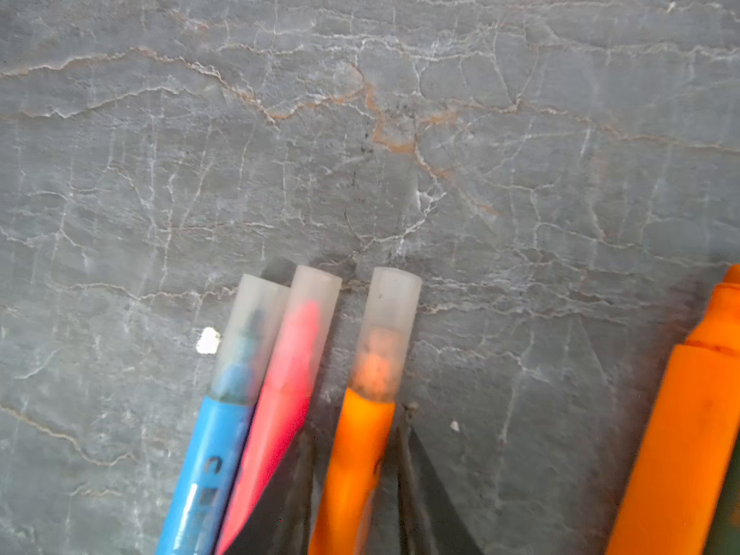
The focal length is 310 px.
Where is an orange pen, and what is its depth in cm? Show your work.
Position in the image: (391, 303)
Edges: (341, 409), (392, 421)
Apparent size = sqrt((392 - 341)^2 + (421 - 409)^2) = 52 px
True size: about 1.5 cm
Distance = focal length * true size / apparent size = 310 * 1.5 / 52 = 8.9 cm
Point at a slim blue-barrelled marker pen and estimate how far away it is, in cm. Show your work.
Position in the image: (191, 528)
Edges: (199, 413), (248, 429)
Apparent size = sqrt((248 - 199)^2 + (429 - 413)^2) = 52 px
True size: about 1.6 cm
Distance = focal length * true size / apparent size = 310 * 1.6 / 52 = 9.5 cm
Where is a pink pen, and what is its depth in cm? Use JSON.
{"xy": [283, 401], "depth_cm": 9.3}
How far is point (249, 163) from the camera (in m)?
0.117
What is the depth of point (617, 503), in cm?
8.9
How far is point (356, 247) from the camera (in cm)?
10.8
